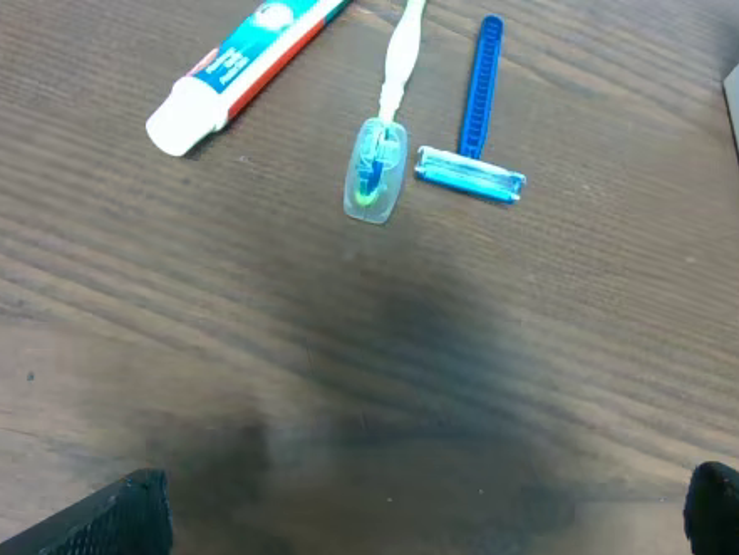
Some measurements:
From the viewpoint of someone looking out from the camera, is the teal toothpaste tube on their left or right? Left
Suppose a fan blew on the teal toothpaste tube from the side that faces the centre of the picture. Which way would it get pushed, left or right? Left
